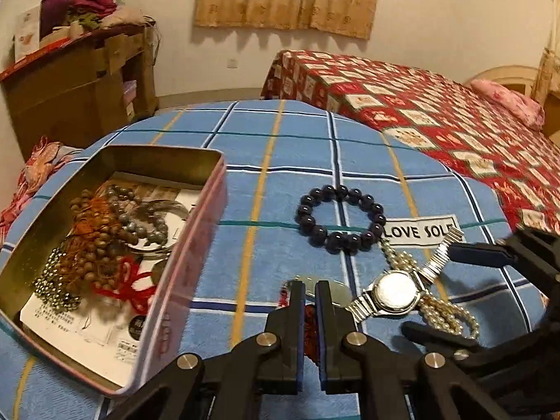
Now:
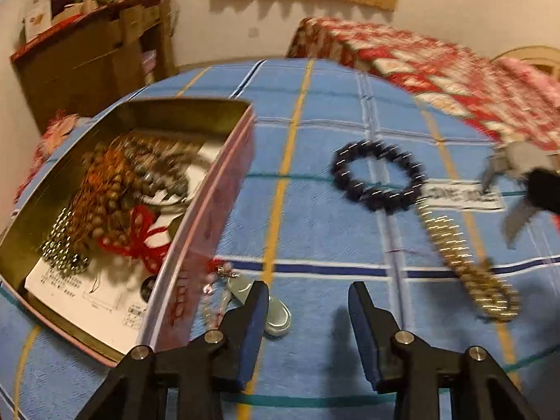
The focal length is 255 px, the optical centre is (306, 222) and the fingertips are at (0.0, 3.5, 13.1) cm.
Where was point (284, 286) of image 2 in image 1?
[255, 324]
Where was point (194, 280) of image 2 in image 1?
[176, 321]
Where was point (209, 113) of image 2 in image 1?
[185, 161]
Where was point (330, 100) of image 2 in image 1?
[298, 145]
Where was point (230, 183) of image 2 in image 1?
[205, 232]
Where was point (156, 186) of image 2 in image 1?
[139, 234]
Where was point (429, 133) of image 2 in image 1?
[392, 173]
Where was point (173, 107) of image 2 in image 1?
[151, 154]
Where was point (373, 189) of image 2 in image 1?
[337, 233]
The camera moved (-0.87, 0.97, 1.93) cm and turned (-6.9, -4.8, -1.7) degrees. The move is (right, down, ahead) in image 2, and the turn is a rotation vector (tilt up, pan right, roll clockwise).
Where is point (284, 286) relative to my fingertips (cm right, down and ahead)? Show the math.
Match in image 1: (255, 324)
Lens distortion: small
Without the rotation = (255, 324) rotated by (6.9, 4.8, 1.7) degrees = (276, 288)
Parallax in x = 276 − 284 = -8 px, too small to triangulate
Estimated depth ≈ 14.2 cm
Right of the camera = (x − centre x) × depth / focal length = (284 − 306) × 14.2 / 255 = -1.2 cm
Down from the camera = (y − centre y) × depth / focal length = (286 − 222) × 14.2 / 255 = 3.6 cm
Offset = (right, down, depth) − fingertips = (-1.2, 3.6, 14.2) − (0.0, 3.5, 13.1) = (-1.2, 0.1, 1.1) cm
Is that point where the fingertips would close? maybe
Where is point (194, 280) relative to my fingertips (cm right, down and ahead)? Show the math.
Match in image 1: (176, 321)
Lens distortion: too large to triangulate
Estimated depth ≈ 12.1 cm
Right of the camera ≈ -5.8 cm
Down from the camera ≈ 3.0 cm
Offset = (right, down, depth) − fingertips = (-5.8, 3.0, 12.1) − (0.0, 3.5, 13.1) = (-5.8, -0.5, -1.0) cm
Is that point where the fingertips would close? no
